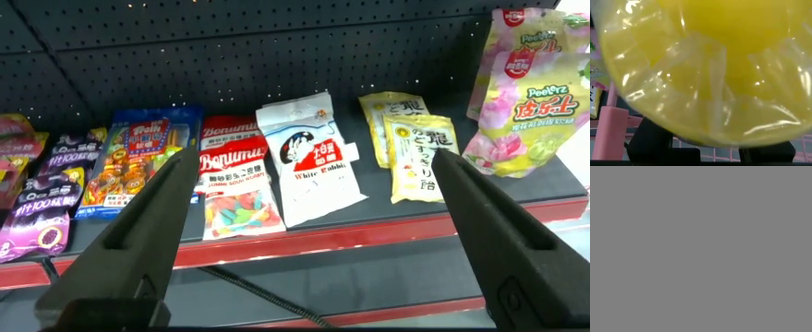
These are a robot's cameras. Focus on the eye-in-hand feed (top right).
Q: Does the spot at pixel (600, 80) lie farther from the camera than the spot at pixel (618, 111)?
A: yes
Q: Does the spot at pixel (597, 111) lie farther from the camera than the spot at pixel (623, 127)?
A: yes
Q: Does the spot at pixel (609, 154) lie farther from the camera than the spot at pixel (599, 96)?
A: no
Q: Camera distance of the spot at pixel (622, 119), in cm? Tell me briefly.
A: About 15.3 cm.
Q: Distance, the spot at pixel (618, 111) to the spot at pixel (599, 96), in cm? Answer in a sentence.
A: It comes to 31.0 cm.
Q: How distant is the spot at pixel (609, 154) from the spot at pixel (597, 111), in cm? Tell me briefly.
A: About 31.9 cm apart.
